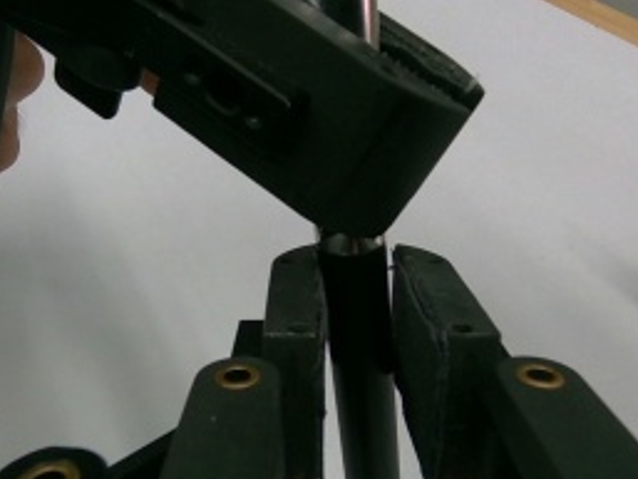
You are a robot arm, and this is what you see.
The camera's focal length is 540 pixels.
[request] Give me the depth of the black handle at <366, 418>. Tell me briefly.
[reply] Close to 3.8 inches.
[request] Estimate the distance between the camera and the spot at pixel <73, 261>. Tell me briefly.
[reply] Estimated at 9.6 inches.
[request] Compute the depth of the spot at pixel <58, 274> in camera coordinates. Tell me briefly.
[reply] Its depth is about 9.4 inches.
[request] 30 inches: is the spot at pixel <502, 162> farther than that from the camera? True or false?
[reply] False.
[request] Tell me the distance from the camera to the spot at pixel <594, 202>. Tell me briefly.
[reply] That's 11.5 inches.
